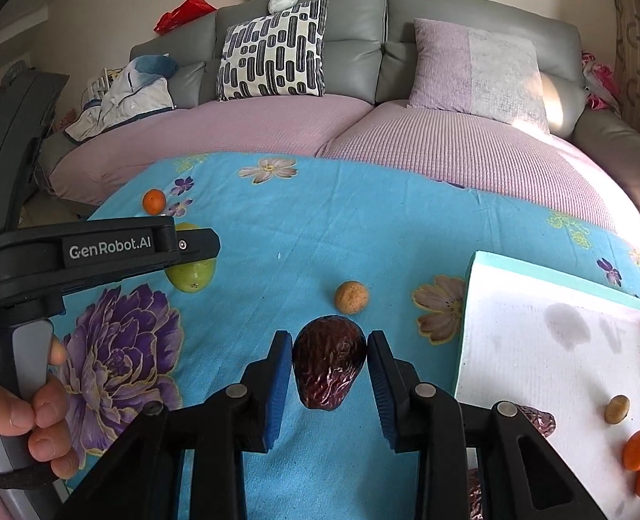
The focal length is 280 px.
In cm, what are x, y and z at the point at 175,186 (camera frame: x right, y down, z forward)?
(-22.6, -11.6, 38.3)

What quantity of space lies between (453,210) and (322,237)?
158mm

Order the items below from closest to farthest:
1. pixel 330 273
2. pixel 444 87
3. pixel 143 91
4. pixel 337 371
1. pixel 337 371
2. pixel 330 273
3. pixel 444 87
4. pixel 143 91

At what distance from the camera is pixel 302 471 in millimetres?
129

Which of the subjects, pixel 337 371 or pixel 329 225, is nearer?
pixel 337 371

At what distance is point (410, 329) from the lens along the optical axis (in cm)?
19.7

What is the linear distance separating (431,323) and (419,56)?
806 mm

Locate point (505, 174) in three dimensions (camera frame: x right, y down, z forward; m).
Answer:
(0.299, -0.141, 0.361)

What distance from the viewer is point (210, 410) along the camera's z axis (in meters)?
0.065

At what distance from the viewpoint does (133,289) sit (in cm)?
24.0

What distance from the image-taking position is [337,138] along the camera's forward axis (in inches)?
21.26

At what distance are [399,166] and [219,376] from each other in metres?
0.374

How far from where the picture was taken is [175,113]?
0.898m

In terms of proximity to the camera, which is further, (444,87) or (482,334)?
(444,87)

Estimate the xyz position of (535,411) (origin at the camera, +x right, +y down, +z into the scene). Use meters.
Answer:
(0.131, 0.091, 0.111)

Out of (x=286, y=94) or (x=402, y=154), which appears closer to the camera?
(x=402, y=154)

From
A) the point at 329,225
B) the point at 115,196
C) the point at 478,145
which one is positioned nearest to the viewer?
the point at 329,225

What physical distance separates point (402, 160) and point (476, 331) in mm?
311

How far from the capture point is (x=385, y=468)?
0.418 feet

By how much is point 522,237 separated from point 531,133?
49.6 cm

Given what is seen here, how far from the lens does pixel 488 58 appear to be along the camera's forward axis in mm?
500

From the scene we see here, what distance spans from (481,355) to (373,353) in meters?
0.119

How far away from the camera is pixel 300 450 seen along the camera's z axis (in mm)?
139
